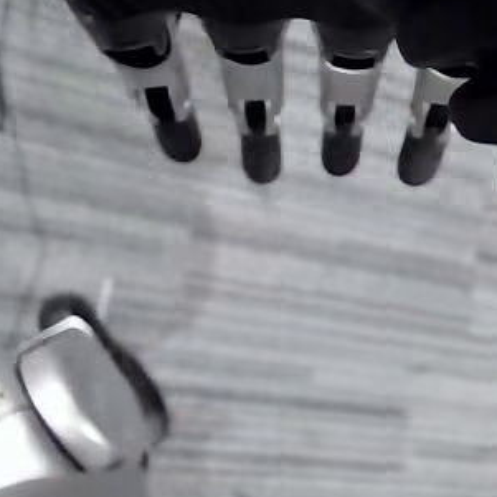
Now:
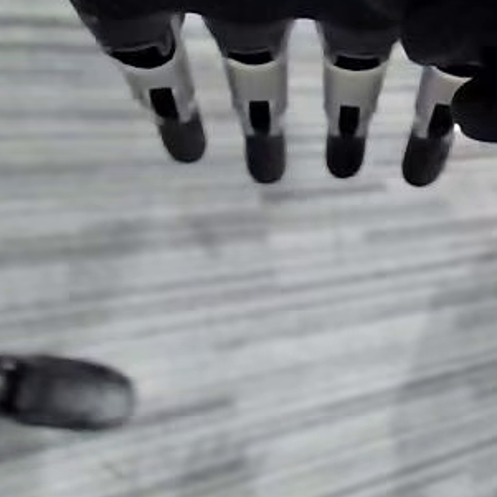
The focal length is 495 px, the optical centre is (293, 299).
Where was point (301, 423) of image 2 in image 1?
[441, 460]
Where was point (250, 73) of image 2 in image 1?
on the gripper
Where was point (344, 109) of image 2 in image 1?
on the gripper
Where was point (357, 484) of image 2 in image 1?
out of view
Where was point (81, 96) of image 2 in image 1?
hidden
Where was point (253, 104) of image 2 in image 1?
on the gripper
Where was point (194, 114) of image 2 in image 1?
on the gripper
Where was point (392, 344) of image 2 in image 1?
out of view
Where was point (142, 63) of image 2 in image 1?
on the gripper
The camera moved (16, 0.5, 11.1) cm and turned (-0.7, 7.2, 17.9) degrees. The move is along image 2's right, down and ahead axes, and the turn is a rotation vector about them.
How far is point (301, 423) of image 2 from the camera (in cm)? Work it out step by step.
Match in image 1: (441, 460)
Lens distortion: small
Corrected for the turn = (441, 460) rotated by (0.7, -7.2, -17.9) degrees = (415, 406)
Disparity in x = 415 - 301 = 114 px
Pixels from centre = 415 - 293 = 122 px
Depth = (focal length * move right - pixels from centre * move ahead) / disparity = (495 * 16 - 122 * 11.1) / 114 = (7920 - 1354.2) / 114 = 6565.8 / 114 = 57.6 cm
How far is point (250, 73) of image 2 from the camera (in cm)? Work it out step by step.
Match in image 1: it moves with the camera, so can't triangulate
Depth by eye ~ 13.5 cm
